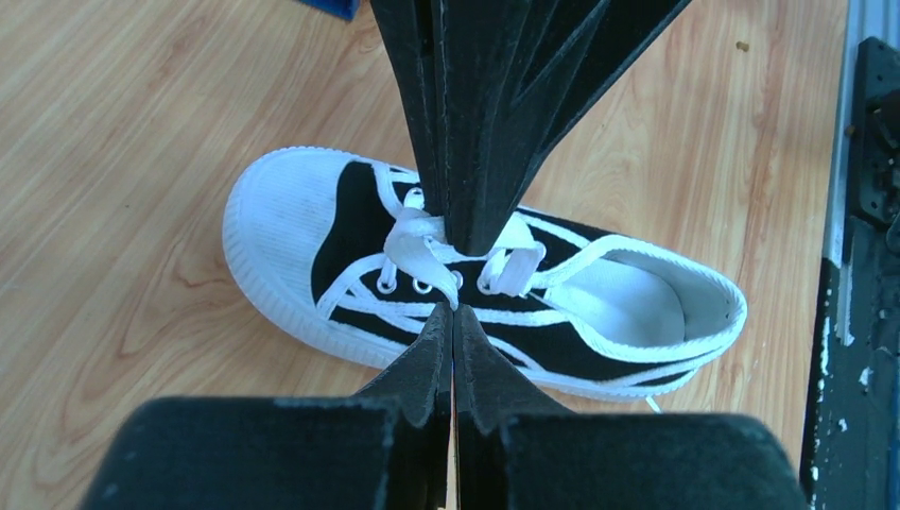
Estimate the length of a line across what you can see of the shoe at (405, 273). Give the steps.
True span: about 21.8 cm
Opposite edges: (224, 218), (705, 364)
Span in pixels = sqrt((705 - 224)^2 + (364 - 218)^2) = 503 px
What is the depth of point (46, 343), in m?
0.199
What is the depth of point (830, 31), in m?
0.426
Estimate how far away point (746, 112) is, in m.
0.363
